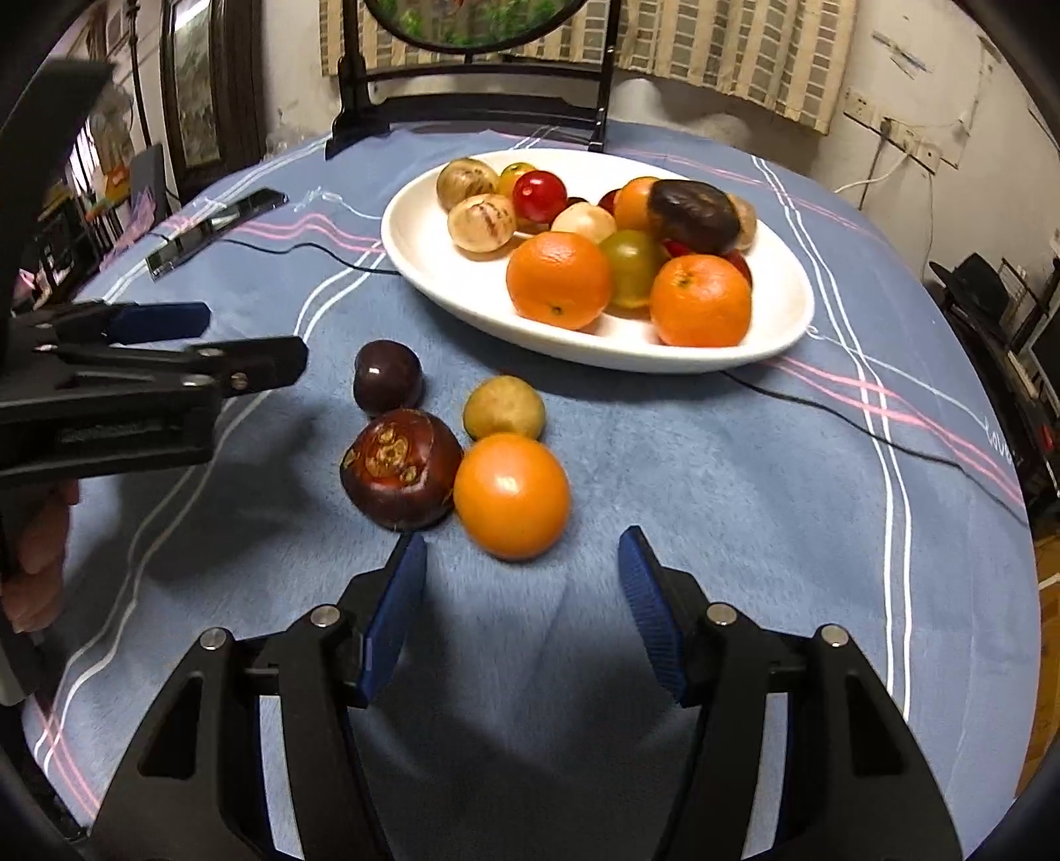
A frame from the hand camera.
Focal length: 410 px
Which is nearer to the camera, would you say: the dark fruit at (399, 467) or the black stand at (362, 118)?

dark fruit

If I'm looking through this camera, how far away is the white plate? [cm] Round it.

20

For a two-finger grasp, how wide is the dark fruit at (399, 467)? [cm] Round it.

4

